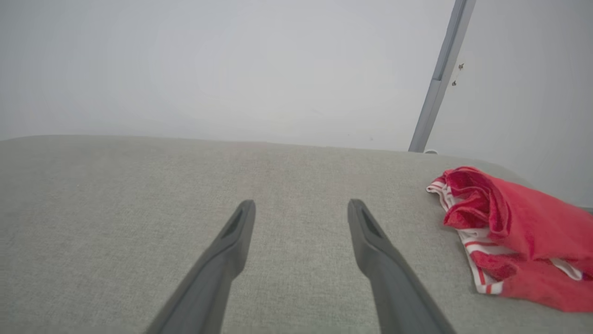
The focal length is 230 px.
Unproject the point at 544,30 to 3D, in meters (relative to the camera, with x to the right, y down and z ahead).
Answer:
(0.540, -0.296, 0.457)

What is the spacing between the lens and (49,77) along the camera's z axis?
0.51 m

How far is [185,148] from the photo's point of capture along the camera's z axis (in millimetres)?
378

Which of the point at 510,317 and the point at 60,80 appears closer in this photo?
the point at 510,317

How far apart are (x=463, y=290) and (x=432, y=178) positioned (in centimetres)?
17.8

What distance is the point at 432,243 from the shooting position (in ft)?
0.75

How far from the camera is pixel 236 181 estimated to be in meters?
0.30

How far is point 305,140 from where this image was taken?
58.3cm

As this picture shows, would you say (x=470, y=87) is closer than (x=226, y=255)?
No

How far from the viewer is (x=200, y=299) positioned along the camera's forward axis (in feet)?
0.21

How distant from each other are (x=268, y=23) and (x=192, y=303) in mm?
502

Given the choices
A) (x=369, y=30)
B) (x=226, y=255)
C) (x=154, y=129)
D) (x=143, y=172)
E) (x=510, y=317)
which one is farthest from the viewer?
(x=154, y=129)

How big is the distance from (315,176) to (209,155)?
6.81 inches

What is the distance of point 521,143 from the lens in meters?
0.59

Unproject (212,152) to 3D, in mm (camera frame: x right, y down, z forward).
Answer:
(-134, -23, 368)

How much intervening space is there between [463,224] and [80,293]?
0.35m

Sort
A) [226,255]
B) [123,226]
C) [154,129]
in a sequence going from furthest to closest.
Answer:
[154,129]
[123,226]
[226,255]

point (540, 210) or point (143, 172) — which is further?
point (143, 172)

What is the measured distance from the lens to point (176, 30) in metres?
0.45

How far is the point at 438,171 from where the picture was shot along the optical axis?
0.35 meters

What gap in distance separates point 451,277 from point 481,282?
0.02 meters

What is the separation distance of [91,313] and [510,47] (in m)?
0.80

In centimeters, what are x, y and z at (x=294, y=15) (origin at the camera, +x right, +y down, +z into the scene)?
(-0.3, -29.5, 43.8)
